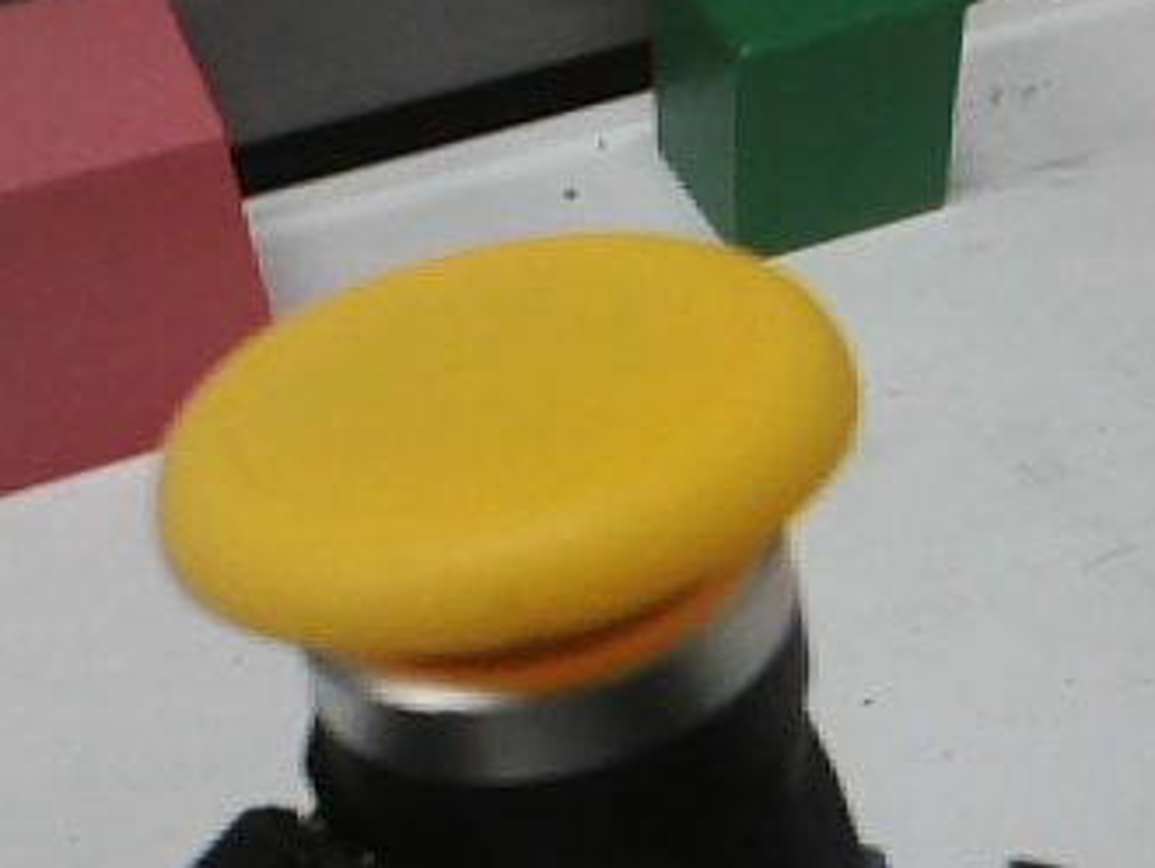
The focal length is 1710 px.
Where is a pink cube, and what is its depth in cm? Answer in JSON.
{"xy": [33, 141], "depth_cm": 28.7}
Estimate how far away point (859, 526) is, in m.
0.303
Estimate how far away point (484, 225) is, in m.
0.367
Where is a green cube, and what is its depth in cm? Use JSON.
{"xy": [803, 19], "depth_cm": 32.6}
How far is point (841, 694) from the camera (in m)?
0.278
